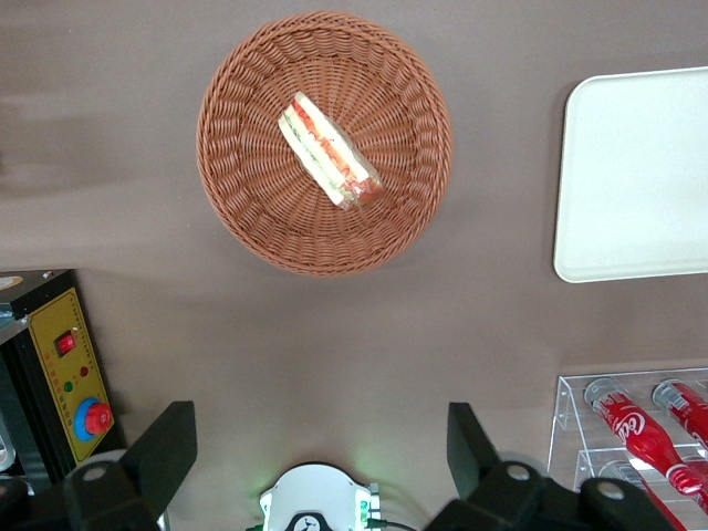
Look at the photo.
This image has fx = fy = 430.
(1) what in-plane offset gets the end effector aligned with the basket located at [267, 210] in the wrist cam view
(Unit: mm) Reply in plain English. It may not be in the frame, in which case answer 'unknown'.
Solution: 102 millimeters to the left and 64 millimeters up.
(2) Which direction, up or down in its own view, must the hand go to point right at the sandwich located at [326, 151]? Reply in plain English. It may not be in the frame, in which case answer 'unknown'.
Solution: I'd say up.
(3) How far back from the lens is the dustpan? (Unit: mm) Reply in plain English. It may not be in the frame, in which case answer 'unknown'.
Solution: unknown
